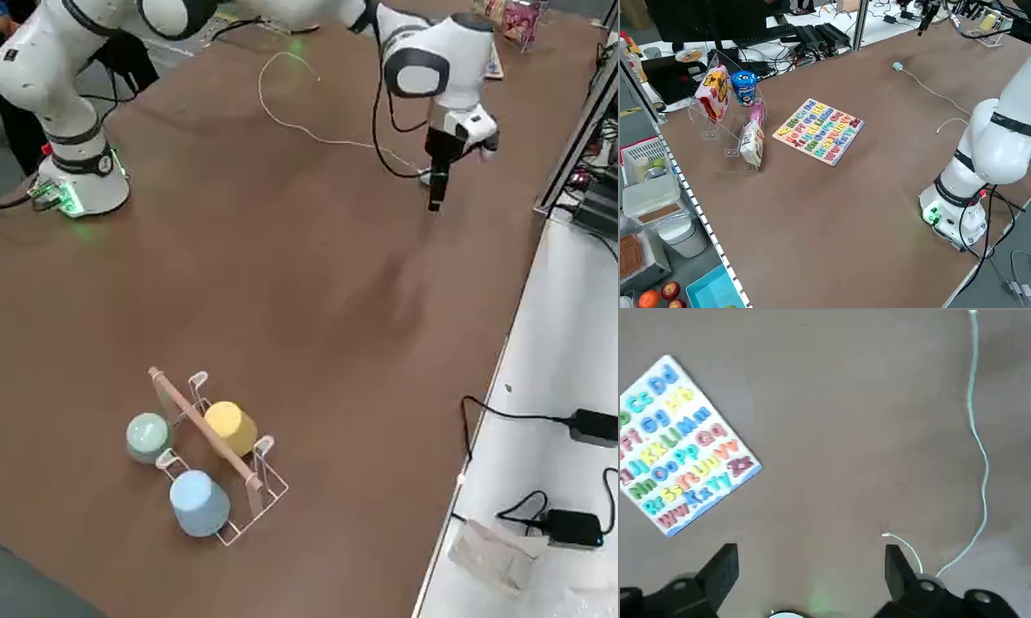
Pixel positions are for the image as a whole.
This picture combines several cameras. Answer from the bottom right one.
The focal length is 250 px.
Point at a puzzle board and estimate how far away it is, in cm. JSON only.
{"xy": [681, 445], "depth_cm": 54.9}
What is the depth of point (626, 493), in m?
0.576
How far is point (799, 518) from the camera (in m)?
0.600
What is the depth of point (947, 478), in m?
0.579
